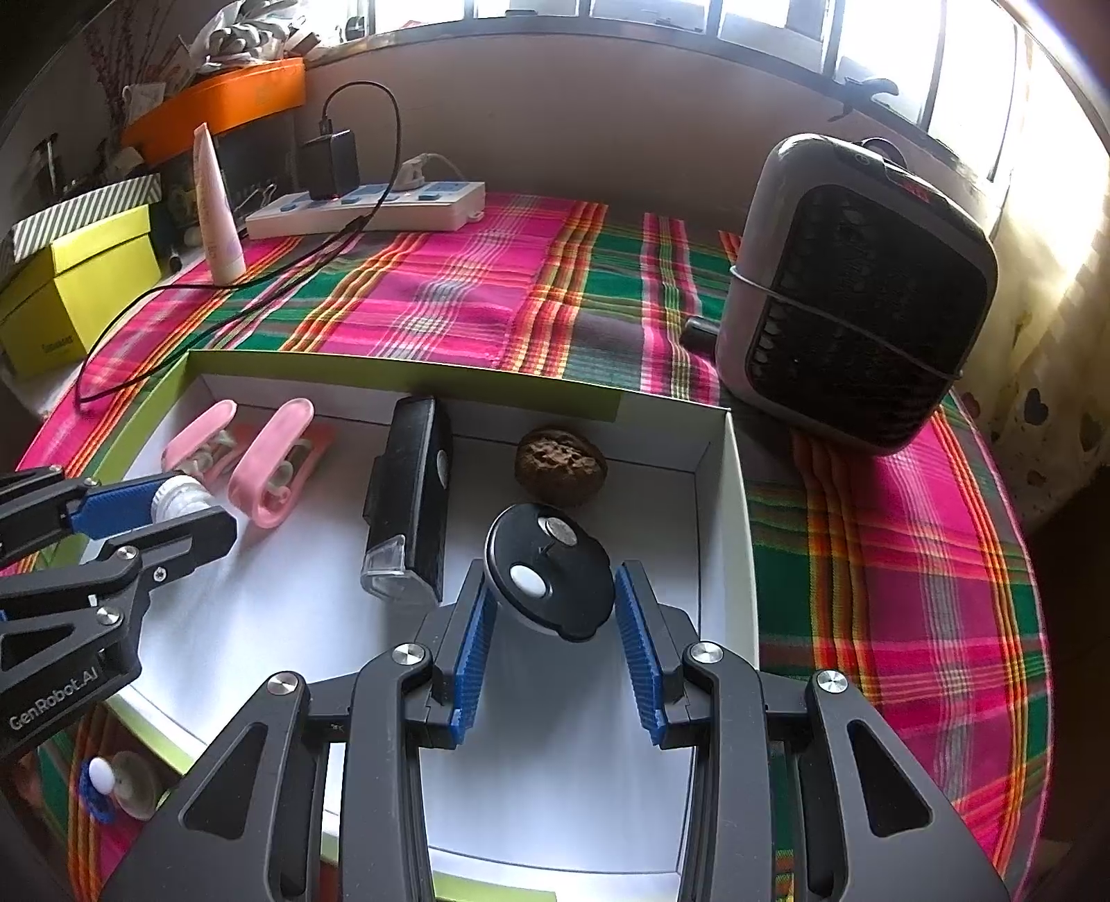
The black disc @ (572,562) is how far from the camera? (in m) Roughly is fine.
0.11 m.

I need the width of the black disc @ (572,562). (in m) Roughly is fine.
0.04 m.

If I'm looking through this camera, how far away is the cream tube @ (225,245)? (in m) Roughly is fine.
0.24 m.

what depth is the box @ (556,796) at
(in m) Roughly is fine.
0.09 m.

